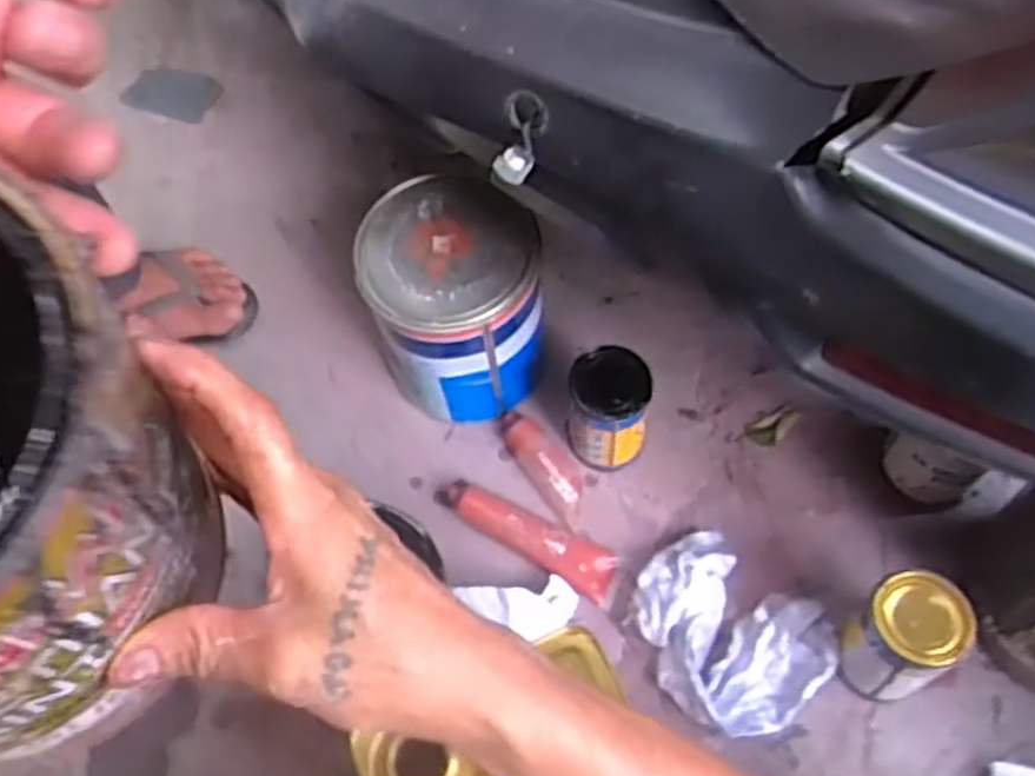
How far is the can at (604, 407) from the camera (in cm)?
87.5
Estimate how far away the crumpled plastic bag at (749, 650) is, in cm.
80.3
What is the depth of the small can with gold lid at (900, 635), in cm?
74.0
